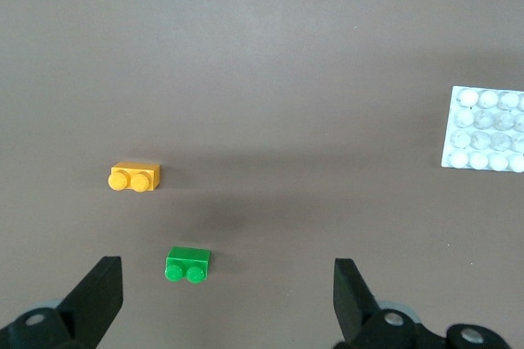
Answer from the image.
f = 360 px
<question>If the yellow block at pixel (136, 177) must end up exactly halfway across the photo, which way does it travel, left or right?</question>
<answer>right</answer>
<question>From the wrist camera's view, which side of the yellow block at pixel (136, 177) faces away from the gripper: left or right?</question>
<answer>left</answer>
